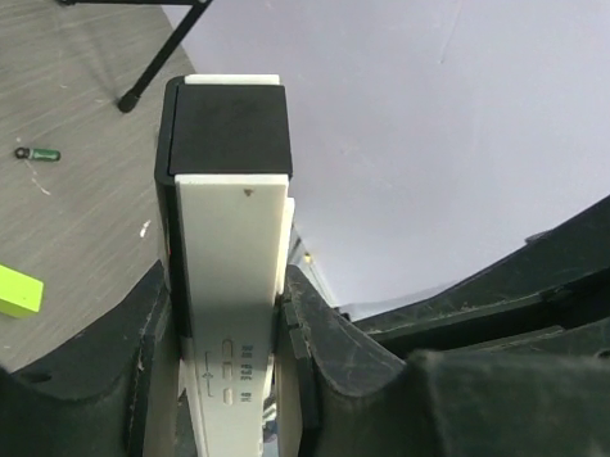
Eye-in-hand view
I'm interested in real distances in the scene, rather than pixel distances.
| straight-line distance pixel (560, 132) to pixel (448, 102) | 14.8 centimetres. |
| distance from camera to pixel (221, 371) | 14.0 centimetres. |
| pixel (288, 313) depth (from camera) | 10.4 centimetres. |
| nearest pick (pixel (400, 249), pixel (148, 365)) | Pixel (148, 365). |
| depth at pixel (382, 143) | 82.1 centimetres. |
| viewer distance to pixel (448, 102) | 78.0 centimetres. |
